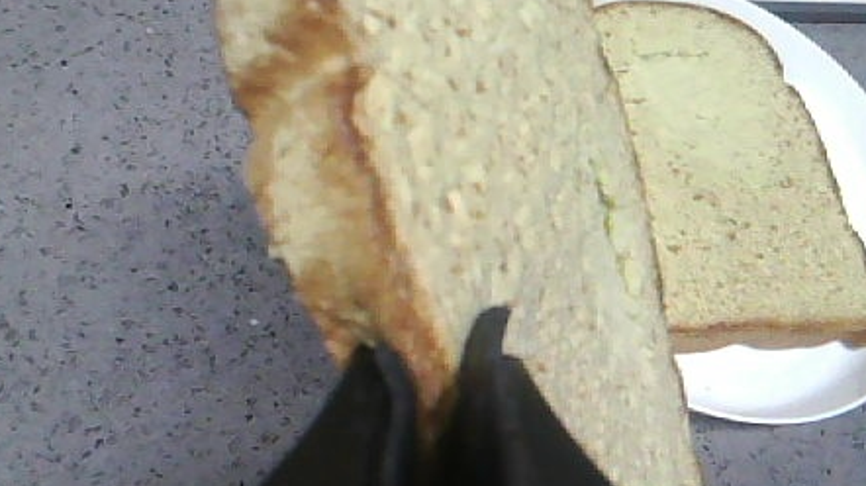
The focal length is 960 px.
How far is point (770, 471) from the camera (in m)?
0.320
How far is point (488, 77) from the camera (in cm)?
14.1
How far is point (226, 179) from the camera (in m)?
0.314
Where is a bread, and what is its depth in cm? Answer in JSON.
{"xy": [765, 259], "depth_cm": 31.9}
